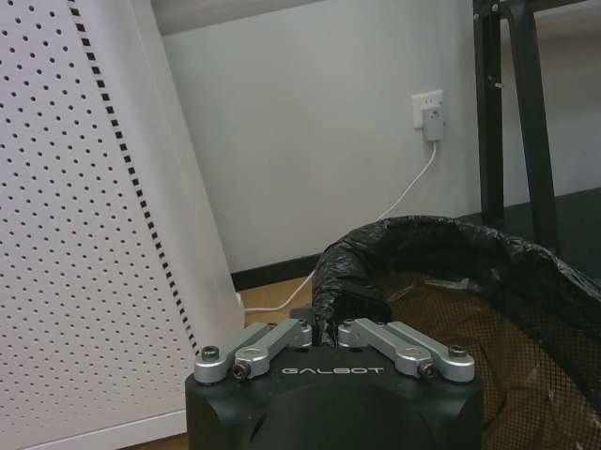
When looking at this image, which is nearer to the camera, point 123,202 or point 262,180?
point 123,202

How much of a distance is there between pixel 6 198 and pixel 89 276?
127mm

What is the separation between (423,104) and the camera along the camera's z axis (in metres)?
0.95

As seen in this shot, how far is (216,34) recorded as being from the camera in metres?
0.86

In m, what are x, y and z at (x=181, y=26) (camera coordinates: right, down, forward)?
(-0.281, -0.478, 0.852)

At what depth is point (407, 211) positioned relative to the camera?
103.4 centimetres

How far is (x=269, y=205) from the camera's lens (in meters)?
1.02

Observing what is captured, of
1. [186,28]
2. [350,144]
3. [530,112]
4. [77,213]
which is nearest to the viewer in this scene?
[77,213]

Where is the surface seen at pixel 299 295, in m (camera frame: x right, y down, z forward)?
(-0.008, 0.174, 0.990)

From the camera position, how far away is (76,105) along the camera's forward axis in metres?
0.40

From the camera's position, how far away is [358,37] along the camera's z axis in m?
0.89

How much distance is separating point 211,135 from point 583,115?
101.4 centimetres

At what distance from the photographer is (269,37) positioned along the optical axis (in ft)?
2.88

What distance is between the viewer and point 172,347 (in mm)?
506

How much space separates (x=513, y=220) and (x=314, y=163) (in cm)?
53.8

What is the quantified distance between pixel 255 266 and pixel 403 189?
47.3 cm

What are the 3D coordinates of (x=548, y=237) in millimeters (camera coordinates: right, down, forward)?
(508, 14, 752)

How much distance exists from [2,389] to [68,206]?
285mm

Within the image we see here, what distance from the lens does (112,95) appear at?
0.41 meters

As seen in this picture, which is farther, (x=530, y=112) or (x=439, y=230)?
(x=530, y=112)

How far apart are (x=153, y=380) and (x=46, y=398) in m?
0.15

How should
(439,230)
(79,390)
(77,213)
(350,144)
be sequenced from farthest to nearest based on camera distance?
(350,144) → (79,390) → (77,213) → (439,230)

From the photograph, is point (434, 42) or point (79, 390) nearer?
point (79, 390)
